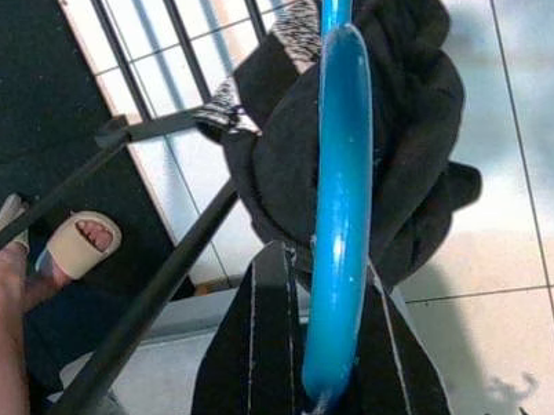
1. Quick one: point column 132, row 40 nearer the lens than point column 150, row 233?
Yes
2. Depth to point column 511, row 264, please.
I'd estimate 0.899 metres.
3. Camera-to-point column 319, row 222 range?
0.069 metres.
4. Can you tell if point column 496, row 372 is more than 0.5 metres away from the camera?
Yes
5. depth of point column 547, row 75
It's 0.753 metres away.
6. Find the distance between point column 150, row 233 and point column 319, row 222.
About 1.022 metres, straight-line.
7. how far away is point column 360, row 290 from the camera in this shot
That's 0.069 metres.
